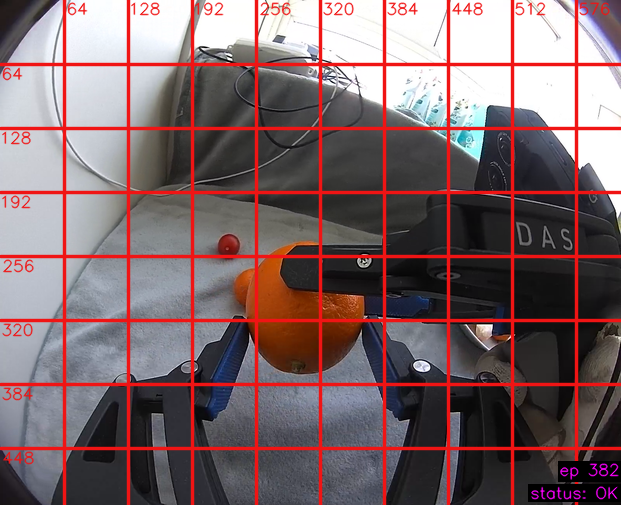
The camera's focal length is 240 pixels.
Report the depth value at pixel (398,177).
It's 35.2 cm away.
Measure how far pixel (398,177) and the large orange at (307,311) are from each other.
About 33.2 cm, straight-line.
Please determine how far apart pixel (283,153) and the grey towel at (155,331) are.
~28.7 cm
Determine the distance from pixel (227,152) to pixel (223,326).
Around 25.7 cm, point to point.
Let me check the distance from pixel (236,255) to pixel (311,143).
19.6 cm
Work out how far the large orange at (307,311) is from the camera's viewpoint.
9.9 cm.
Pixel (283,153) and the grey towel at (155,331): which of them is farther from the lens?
Pixel (283,153).
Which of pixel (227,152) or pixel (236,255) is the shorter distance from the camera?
Looks like pixel (236,255).
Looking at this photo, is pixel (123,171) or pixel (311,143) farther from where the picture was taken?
I'd go with pixel (311,143).
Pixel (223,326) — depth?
18.8 cm.
